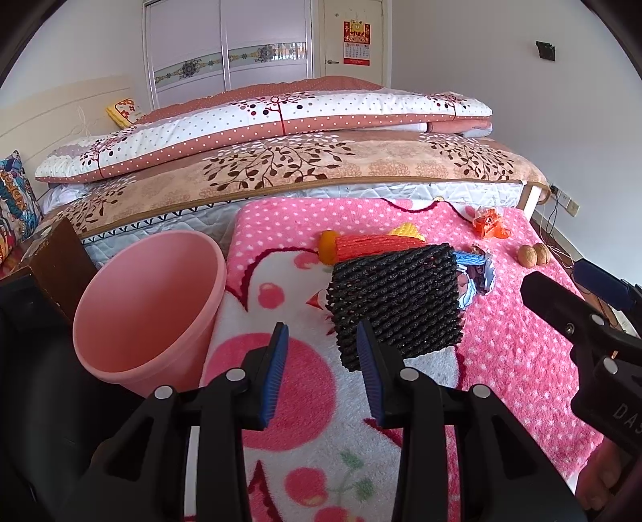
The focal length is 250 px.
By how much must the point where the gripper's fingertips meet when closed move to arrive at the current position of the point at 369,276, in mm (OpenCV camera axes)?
(32, -27, 33)

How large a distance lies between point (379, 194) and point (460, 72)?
7.135 feet

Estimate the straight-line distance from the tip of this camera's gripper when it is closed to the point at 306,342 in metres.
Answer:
0.092

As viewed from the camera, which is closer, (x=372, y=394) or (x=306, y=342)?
(x=372, y=394)

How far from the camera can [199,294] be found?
32.3 centimetres

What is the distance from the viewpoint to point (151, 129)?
0.541m

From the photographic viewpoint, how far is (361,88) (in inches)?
47.97

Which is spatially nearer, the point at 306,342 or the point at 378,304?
the point at 378,304

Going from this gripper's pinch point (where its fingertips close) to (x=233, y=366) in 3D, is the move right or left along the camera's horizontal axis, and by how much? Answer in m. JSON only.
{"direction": "left", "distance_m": 0.074}

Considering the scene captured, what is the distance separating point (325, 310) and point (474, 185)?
637 millimetres

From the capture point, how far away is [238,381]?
74 mm

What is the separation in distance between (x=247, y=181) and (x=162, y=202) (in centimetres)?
20.0

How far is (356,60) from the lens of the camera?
95.02 inches

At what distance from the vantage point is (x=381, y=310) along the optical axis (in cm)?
16.3

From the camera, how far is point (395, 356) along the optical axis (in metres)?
0.090

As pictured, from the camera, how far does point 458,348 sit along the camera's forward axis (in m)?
0.201

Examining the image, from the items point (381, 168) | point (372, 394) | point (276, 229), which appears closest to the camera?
point (372, 394)

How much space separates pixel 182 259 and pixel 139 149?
1.764ft

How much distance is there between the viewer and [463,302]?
0.654ft

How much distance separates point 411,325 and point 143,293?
0.362 meters

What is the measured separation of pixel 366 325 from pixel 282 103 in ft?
2.305

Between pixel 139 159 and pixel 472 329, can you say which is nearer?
pixel 472 329

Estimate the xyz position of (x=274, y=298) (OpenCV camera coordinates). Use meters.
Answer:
(-0.048, 0.035, 0.250)

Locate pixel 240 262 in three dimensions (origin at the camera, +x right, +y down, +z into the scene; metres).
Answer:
(-0.091, -0.002, 0.269)

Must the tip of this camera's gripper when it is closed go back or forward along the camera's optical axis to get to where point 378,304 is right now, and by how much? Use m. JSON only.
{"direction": "forward", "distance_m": 0.034}

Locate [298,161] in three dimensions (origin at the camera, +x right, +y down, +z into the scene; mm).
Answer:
(-52, -230, 517)

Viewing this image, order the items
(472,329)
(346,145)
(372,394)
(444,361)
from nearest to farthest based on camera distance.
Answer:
(372,394) → (444,361) → (472,329) → (346,145)
